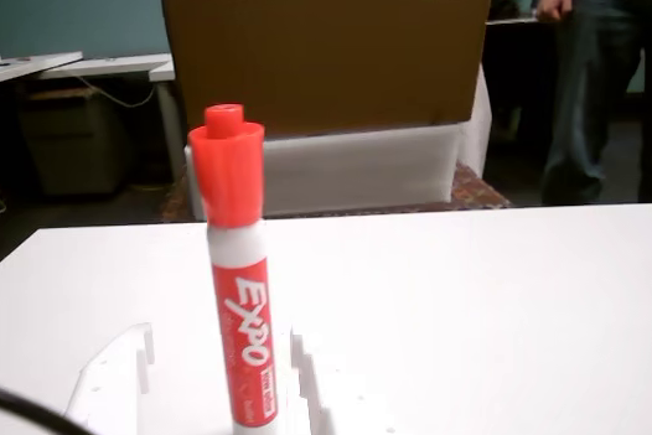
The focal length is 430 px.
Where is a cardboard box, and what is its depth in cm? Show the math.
Pixel: (320, 55)
Endpoints: (174, 57), (480, 57)
Size in the image = 480 - 174 = 306 px
Physical size ~ 39.1 cm
Distance = focal length * physical size / size in the image = 430 * 39.1 / 306 = 54.9 cm
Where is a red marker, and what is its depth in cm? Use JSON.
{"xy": [226, 145], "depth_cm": 8.8}
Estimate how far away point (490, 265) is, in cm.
24.3
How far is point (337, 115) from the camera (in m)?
0.59
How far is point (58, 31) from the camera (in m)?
2.53
